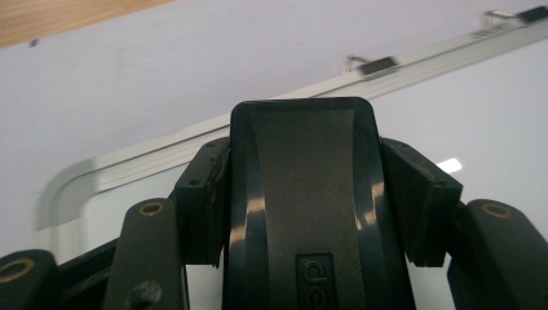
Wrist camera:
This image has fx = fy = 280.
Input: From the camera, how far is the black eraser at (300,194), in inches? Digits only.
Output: 3.3
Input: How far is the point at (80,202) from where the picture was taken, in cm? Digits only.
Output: 11.6
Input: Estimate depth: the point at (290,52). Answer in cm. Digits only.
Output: 16.2
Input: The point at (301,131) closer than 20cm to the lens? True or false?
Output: true
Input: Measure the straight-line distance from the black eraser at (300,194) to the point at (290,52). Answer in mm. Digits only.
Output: 106
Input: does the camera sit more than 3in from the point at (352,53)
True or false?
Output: true
